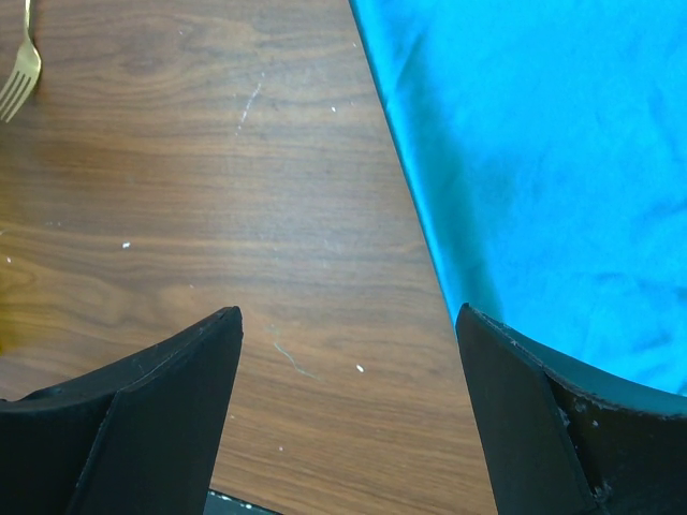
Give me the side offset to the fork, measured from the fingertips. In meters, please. Left by 0.263 m
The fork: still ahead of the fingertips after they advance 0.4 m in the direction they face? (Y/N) N
